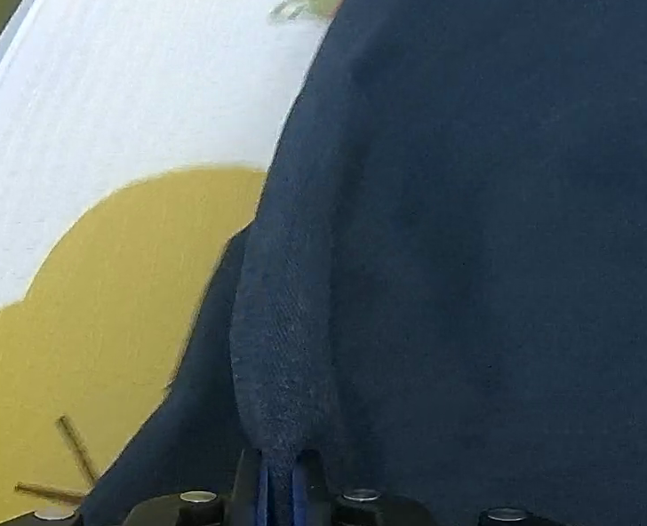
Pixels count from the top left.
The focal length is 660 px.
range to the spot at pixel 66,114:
35 centimeters
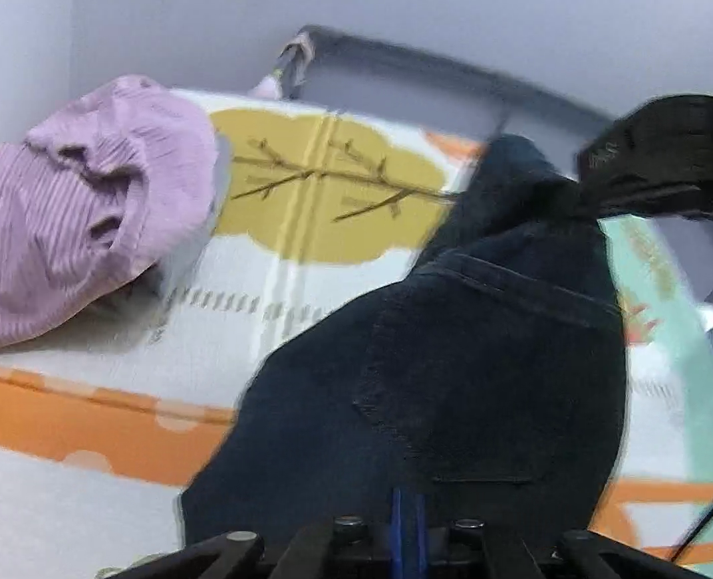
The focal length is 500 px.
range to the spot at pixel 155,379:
35 centimeters
